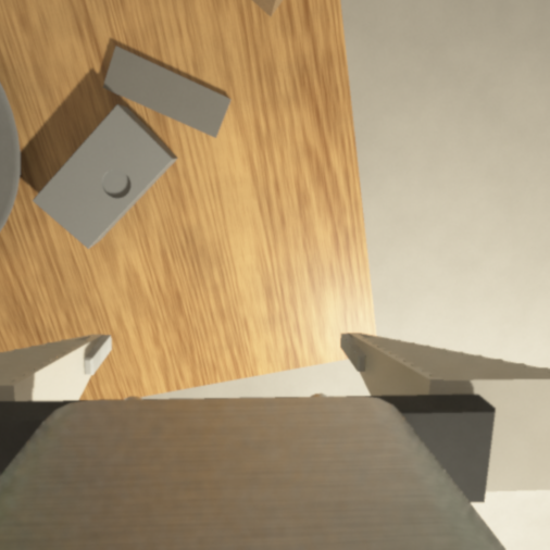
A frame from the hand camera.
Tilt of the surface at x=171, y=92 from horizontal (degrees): 0
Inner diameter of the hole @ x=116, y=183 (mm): 20
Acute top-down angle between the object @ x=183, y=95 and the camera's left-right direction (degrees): 25
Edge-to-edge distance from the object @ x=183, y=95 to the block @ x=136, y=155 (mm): 6
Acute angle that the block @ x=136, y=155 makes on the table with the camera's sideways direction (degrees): 43
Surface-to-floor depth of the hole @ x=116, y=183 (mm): 3
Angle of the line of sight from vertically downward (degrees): 21
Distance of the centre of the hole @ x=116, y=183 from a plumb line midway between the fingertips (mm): 88
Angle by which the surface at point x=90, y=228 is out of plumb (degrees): 90
